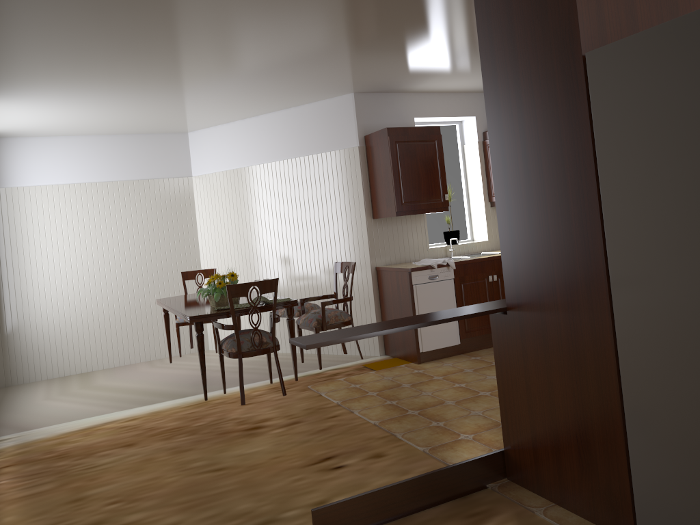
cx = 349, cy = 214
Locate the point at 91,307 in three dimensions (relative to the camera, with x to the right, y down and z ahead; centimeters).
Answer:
(-269, 97, 627)

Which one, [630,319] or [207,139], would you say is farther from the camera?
[207,139]

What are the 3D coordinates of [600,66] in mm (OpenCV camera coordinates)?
(868, -511, 2094)

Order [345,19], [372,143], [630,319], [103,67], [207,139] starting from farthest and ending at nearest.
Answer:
[207,139], [372,143], [103,67], [345,19], [630,319]

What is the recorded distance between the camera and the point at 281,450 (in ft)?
11.3

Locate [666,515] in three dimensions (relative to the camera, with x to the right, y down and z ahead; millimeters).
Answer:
(1053, 1000, 2009)

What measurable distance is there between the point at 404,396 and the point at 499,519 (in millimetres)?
1803

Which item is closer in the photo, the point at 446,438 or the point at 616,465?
the point at 616,465

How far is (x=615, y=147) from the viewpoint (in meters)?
2.07

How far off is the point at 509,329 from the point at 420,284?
8.10ft

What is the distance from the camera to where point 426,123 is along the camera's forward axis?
20.4ft

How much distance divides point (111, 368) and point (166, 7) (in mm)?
4409

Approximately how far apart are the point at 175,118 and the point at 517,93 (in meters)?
4.26

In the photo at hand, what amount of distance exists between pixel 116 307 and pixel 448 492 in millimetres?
4734

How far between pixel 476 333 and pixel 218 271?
2903mm

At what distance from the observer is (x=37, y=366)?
6.03 metres

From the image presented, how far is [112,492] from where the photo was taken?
3087 millimetres

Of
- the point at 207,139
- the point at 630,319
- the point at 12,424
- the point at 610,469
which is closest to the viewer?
the point at 630,319

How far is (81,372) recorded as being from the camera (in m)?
6.20

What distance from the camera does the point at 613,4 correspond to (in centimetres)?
224

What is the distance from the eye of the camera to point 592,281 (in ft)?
7.24

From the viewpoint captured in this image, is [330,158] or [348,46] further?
[330,158]

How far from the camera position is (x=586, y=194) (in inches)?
86.5
